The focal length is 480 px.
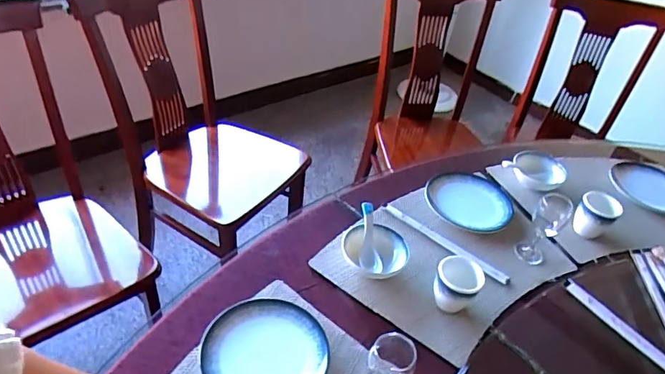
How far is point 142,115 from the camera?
202.6 centimetres

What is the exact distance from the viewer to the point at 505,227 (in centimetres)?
95.2

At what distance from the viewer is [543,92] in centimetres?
203.3

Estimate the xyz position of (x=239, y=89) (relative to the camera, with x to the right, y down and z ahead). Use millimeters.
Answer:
(-497, -514, 2578)

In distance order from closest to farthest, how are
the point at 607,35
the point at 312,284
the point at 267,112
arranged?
the point at 312,284, the point at 607,35, the point at 267,112

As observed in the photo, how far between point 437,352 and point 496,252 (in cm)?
27.0

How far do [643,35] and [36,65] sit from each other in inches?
80.25

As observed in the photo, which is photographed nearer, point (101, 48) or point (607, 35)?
point (101, 48)

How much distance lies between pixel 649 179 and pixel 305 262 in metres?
0.881

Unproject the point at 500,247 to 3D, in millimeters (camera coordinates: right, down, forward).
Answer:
(324, 118, 927)

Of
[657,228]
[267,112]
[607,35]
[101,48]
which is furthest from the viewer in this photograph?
[267,112]

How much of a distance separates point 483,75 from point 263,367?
2.489 m

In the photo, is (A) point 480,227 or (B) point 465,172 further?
(B) point 465,172

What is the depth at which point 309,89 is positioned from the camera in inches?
115.49

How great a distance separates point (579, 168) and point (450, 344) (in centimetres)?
65.4

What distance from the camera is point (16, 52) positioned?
44.57 inches

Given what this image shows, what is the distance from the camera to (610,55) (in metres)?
1.915

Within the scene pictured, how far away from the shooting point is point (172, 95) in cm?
156.7

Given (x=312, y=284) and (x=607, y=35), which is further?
(x=607, y=35)

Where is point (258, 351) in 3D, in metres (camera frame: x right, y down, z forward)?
(-0.106, 0.234, 0.678)

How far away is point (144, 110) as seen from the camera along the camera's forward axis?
2006mm

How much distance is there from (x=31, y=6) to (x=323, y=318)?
103.8 centimetres

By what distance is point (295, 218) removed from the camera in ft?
3.058
